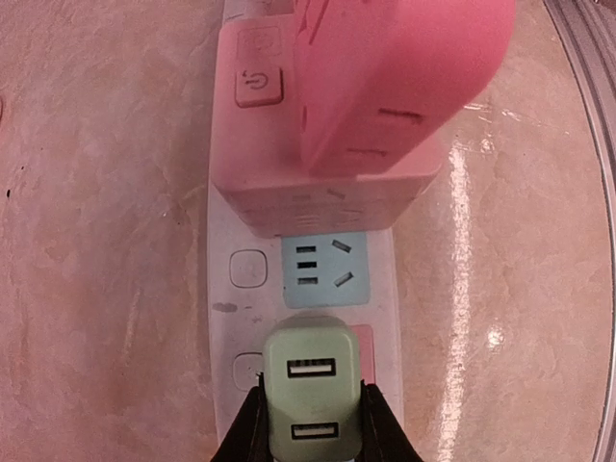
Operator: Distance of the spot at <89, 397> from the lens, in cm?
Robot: 15.4 centimeters
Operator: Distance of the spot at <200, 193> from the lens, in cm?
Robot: 17.5 centimeters
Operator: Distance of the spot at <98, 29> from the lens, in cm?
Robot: 21.5 centimeters
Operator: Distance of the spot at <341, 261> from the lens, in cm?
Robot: 12.3 centimeters
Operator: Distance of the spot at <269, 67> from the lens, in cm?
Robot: 8.0 centimeters
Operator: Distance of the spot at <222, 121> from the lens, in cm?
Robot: 7.8 centimeters
